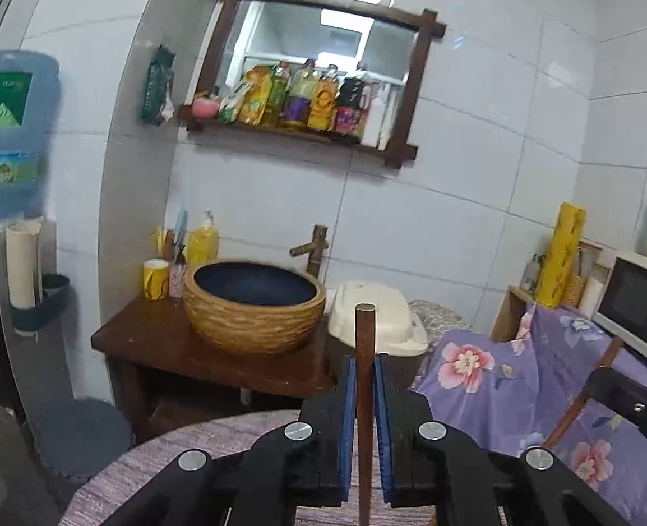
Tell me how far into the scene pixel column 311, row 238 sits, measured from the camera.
It's 114 cm away.
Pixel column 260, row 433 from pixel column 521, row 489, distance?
approx 59 cm
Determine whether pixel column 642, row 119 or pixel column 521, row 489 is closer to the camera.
Pretty sure it's pixel column 521, row 489.
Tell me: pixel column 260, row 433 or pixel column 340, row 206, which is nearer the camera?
pixel column 260, row 433
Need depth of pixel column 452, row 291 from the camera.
I'd say 120 cm.
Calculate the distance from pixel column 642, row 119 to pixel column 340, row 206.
It comes to 113 cm.
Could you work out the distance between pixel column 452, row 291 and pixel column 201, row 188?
Somewhere around 96 cm.
